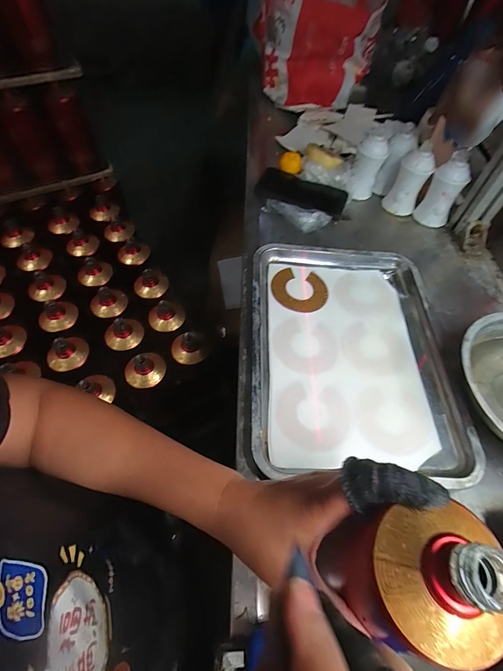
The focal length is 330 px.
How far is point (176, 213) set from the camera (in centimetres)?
113.2

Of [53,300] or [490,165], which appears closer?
[490,165]

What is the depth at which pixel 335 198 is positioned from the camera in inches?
24.54

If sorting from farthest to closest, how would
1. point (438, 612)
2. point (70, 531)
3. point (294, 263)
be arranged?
1. point (294, 263)
2. point (70, 531)
3. point (438, 612)

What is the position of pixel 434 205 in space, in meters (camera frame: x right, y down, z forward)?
(0.322, -0.229, 0.588)

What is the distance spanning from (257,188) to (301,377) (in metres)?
0.398

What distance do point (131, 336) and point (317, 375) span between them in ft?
1.329

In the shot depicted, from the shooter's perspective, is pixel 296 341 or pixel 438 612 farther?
pixel 296 341

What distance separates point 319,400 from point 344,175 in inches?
17.52

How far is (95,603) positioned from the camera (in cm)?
24.9

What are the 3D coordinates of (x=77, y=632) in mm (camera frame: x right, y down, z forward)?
(-115, 198, 222)

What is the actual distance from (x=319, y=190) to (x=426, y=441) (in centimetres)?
46.9

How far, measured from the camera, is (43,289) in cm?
74.3

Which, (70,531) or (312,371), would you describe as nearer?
(70,531)

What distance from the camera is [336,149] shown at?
70.9 centimetres

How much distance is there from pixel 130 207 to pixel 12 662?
1103mm

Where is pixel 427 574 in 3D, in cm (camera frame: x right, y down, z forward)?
(8.7, 11.9, 16.6)

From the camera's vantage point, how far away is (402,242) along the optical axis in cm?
59.1

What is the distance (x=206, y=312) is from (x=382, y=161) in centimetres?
73.1

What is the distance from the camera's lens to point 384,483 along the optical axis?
191mm

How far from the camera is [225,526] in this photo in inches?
9.77

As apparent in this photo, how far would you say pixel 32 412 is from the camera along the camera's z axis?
293mm

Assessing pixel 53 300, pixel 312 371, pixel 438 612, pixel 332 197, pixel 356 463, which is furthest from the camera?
pixel 53 300
